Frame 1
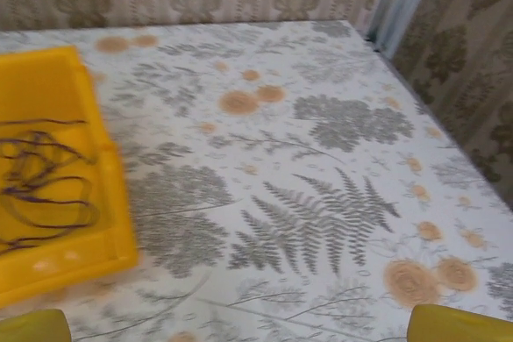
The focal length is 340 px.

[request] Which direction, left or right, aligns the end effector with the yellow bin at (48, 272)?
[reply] Left.
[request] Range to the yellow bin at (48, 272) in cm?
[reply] 19.9 centimetres.
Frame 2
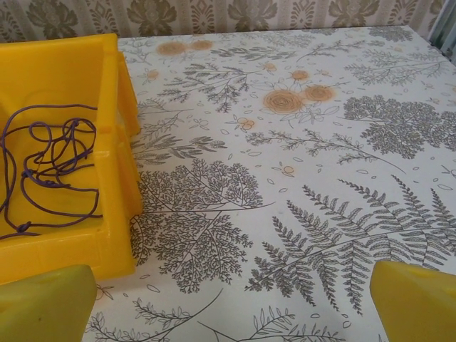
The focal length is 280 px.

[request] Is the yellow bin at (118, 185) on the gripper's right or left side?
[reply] Left.
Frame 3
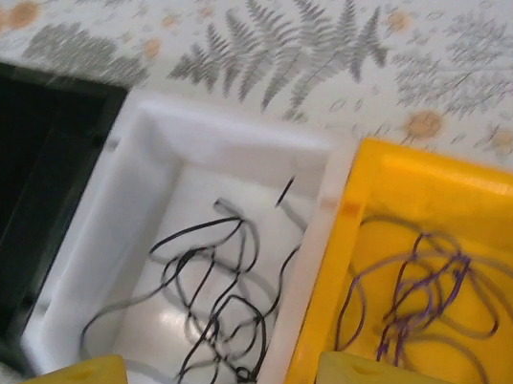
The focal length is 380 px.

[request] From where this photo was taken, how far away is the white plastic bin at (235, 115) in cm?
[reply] 18.5 centimetres.
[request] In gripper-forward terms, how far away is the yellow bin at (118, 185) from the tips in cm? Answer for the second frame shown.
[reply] 5.4 centimetres.
